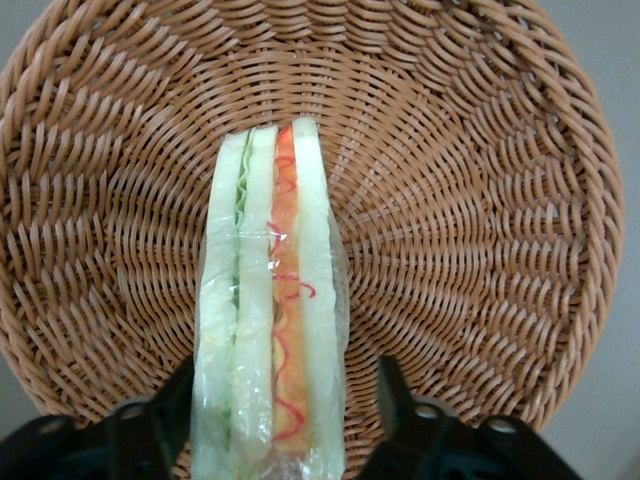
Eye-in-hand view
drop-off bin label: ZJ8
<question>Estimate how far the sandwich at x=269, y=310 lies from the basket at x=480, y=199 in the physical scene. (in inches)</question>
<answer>approx 5.5 inches</answer>
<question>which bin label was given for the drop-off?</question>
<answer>The drop-off bin label is ZJ8.</answer>
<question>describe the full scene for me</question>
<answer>A sandwich in clear plastic wrap sits over a round brown woven basket, with its layered edge facing the camera. Two black gripper fingers come in from the bottom, one on each side of it. The surface around the basket is plain grey.</answer>
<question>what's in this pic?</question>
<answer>A plastic-wrapped sandwich with white bread and green and orange-red fillings, between black gripper fingers over a woven basket.</answer>
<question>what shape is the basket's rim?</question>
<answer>The rim is round.</answer>
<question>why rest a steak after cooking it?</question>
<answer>Resting helps the meat hold on to its juices when you cut it.</answer>
